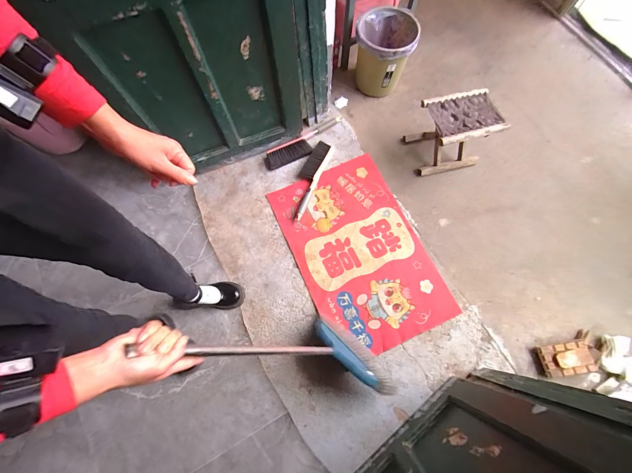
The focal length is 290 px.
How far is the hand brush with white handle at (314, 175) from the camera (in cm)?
124.8
